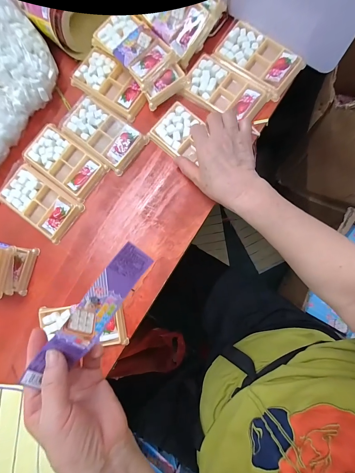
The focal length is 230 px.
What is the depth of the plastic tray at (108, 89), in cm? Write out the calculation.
Edges: (80, 63), (144, 105)
Physical size ≈ 13.0 cm
Size in pixels = √((144 - 80)² + (105 - 63)²) = 77 px
Depth = focal length · physical size / size in pixels = 230 · 13.0 / 77 = 38.8 cm
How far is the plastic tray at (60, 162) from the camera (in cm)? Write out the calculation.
Edges: (34, 139), (95, 186)
Physical size ≈ 12.8 cm
Size in pixels = √((95 - 34)² + (186 - 139)²) = 77 px
Depth = focal length · physical size / size in pixels = 230 · 12.8 / 77 = 38.2 cm
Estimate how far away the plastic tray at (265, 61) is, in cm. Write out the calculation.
Edges: (225, 35), (290, 84)
Physical size ≈ 13.1 cm
Size in pixels = √((290 - 225)² + (84 - 35)²) = 81 px
Depth = focal length · physical size / size in pixels = 230 · 13.1 / 81 = 37.2 cm
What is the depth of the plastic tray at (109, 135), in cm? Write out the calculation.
Edges: (71, 109), (135, 158)
Physical size ≈ 13.4 cm
Size in pixels = √((135 - 71)² + (158 - 109)²) = 81 px
Depth = focal length · physical size / size in pixels = 230 · 13.4 / 81 = 38.0 cm
